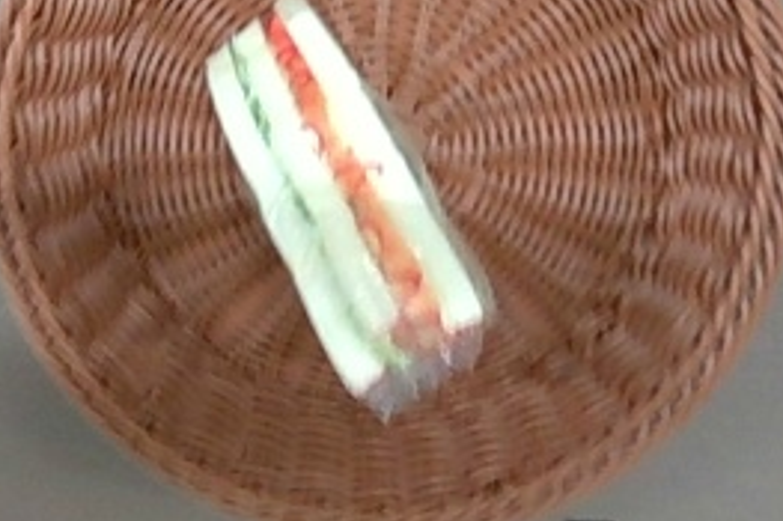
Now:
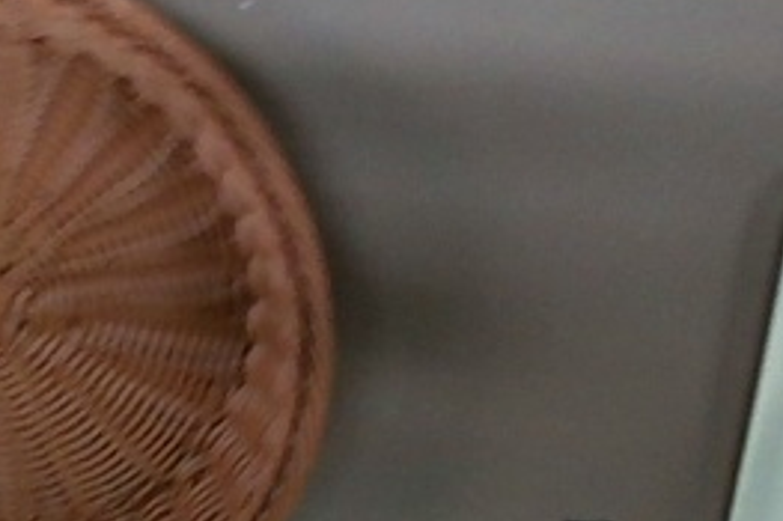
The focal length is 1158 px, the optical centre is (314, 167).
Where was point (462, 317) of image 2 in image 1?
out of view
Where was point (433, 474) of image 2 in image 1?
out of view
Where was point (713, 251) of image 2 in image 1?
out of view
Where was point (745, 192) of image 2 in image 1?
out of view
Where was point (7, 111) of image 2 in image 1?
out of view
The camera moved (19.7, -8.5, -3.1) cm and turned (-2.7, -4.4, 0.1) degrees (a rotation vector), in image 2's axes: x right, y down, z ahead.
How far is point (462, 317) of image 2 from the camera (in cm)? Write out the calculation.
Match in image 1: out of view, so can't triangulate
Estimated depth ≈ 47.1 cm
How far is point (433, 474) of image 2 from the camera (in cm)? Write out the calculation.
Match in image 1: out of view, so can't triangulate
Estimated depth ≈ 48.7 cm
